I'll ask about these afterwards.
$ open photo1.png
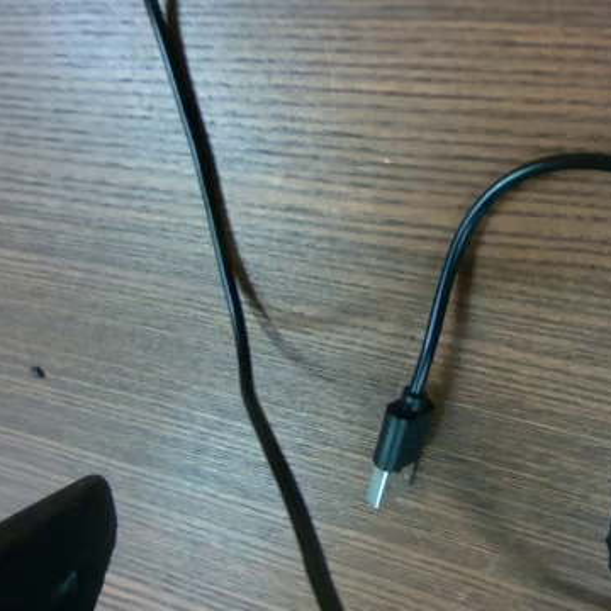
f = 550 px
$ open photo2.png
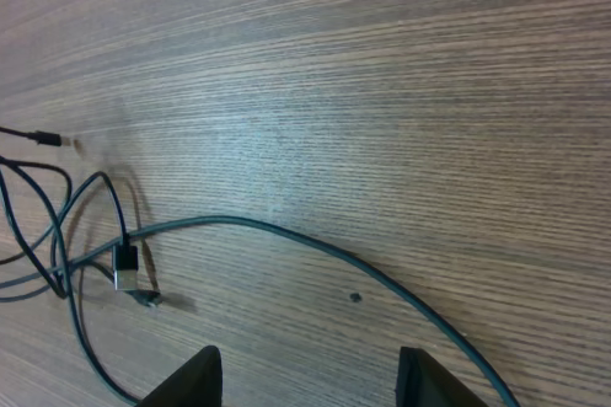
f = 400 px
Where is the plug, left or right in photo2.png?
left

